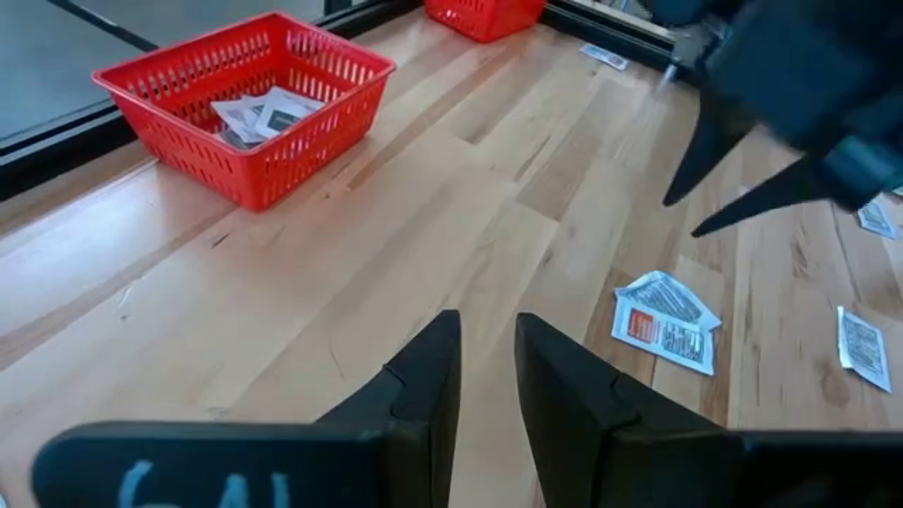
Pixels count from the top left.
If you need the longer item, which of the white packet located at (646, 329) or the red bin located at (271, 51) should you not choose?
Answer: the white packet
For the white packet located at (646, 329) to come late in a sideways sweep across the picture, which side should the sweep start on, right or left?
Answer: left
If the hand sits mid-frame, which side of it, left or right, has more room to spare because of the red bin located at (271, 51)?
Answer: right
